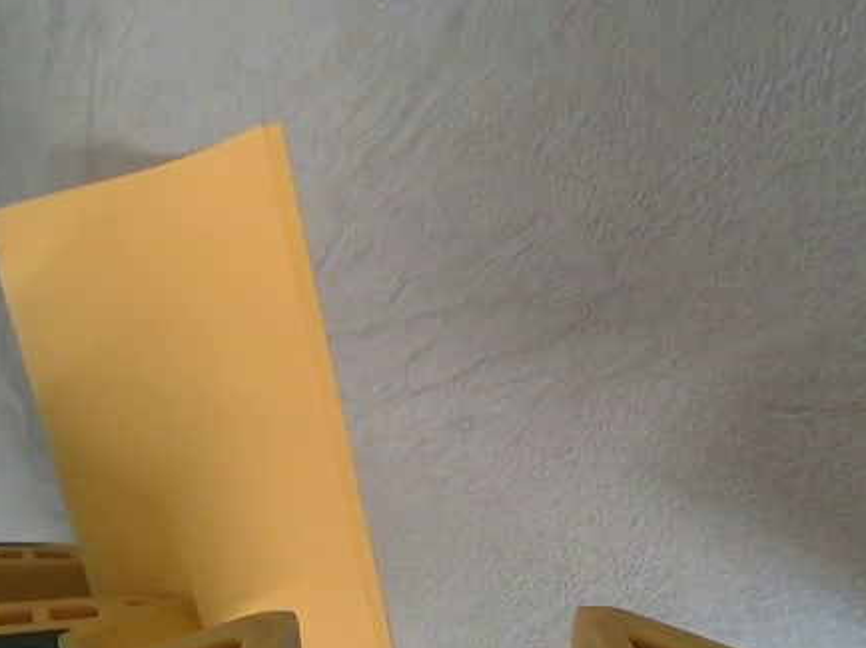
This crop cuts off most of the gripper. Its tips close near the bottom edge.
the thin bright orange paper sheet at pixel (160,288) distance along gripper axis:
10 cm.
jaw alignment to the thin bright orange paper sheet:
7 cm to the left; 1 cm up.
